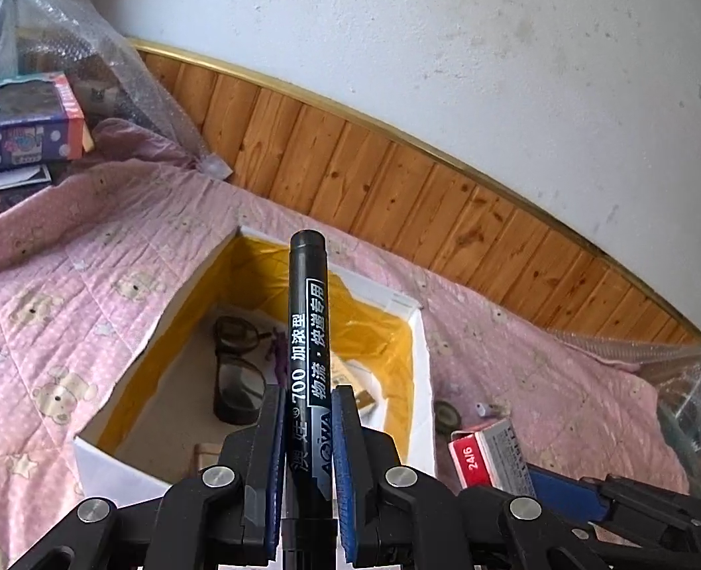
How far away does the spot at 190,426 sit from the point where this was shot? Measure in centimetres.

roughly 33.3 cm

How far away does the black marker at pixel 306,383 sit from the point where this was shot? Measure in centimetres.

roughly 11.8 cm

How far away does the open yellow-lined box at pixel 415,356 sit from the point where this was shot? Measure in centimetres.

roughly 39.7 cm

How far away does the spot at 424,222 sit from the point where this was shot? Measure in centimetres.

roughly 78.8 cm

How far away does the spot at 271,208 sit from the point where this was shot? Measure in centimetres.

roughly 75.9 cm

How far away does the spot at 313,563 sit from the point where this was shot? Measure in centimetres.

roughly 9.1 cm

